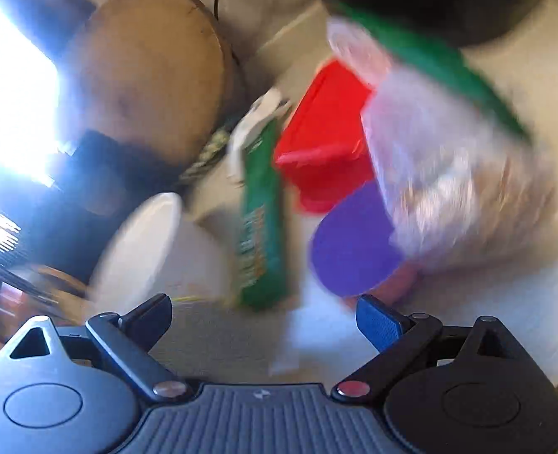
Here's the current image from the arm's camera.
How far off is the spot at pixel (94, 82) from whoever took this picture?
about 16.6 inches
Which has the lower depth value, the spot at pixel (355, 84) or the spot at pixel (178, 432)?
the spot at pixel (178, 432)
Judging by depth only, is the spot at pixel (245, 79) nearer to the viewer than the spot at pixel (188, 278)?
no
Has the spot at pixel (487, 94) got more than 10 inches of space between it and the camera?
no
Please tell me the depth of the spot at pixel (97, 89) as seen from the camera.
about 16.8 inches
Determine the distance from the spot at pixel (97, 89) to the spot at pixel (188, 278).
about 15.4 inches
